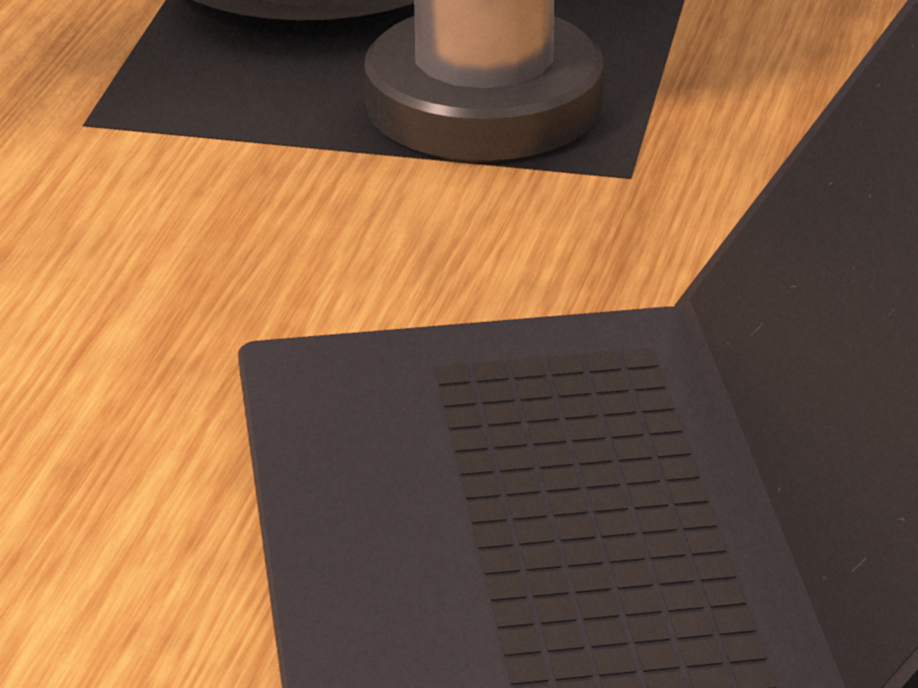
[INFO] camera depth of the laptop at (627, 459): 127 centimetres.
[INFO] camera depth of pixel (681, 439): 128 centimetres.
[INFO] camera depth of pixel (505, 124): 152 centimetres.
[INFO] camera depth of pixel (438, 546): 122 centimetres.
[INFO] camera depth of pixel (582, 347): 135 centimetres.
[INFO] camera depth of pixel (476, 264): 144 centimetres.
